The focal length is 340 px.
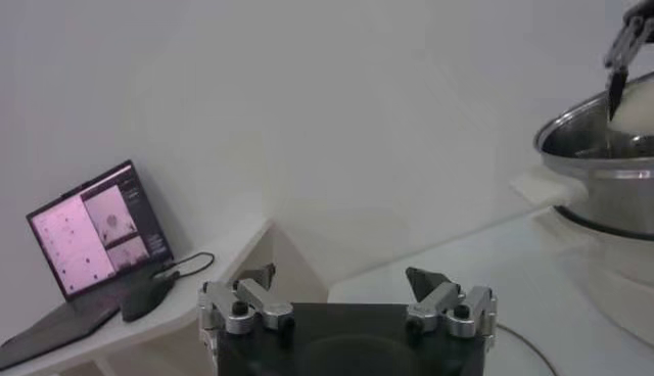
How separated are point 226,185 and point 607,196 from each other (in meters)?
0.67

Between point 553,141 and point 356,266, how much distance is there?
472 millimetres

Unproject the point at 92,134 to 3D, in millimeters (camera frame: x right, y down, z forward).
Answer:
(-556, -130, 783)

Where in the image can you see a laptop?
(93,245)

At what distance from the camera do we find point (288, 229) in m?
0.77

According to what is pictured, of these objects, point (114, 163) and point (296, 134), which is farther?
point (114, 163)

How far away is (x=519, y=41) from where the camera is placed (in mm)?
596

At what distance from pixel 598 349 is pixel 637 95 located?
30.4 cm

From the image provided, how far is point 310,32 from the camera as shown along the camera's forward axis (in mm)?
649

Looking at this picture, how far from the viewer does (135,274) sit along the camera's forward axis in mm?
784

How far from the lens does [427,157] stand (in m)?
0.68

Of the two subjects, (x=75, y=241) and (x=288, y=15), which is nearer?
(x=288, y=15)

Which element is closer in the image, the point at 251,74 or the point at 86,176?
the point at 251,74

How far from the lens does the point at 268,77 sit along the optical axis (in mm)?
685

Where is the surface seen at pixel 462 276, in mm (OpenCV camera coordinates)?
(236, 153, 592)

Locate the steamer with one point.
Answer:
(602, 153)

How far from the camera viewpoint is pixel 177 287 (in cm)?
57.5

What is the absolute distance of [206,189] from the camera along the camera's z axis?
775 mm

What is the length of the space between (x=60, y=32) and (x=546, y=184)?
3.151ft
